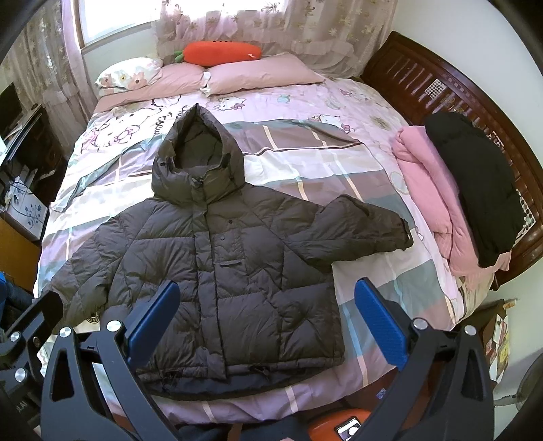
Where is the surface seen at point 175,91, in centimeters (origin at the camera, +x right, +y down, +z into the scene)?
(-50.5, -70.1, 89.3)

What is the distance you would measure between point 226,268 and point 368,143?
774mm

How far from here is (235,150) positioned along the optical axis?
583 mm

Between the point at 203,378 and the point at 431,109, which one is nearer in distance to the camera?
the point at 203,378

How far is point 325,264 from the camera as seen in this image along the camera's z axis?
494 mm

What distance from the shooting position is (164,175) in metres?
0.541

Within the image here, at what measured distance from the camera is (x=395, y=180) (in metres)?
0.705

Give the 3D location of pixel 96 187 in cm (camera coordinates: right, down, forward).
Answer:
(-64.5, -12.3, 57.6)

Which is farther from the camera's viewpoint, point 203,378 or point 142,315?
point 203,378

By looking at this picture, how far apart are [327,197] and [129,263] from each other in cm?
60.7

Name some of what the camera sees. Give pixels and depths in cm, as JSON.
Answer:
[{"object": "jacket", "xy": [217, 271], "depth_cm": 48.7}, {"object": "bed", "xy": [339, 169], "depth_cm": 69.9}]

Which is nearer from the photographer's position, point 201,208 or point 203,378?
point 203,378

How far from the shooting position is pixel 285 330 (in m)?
0.403

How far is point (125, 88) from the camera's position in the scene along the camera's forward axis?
77.0cm

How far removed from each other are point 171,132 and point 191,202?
10.01 inches

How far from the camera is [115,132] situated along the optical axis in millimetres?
732

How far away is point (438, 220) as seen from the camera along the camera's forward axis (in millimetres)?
567

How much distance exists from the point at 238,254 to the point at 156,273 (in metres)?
0.219
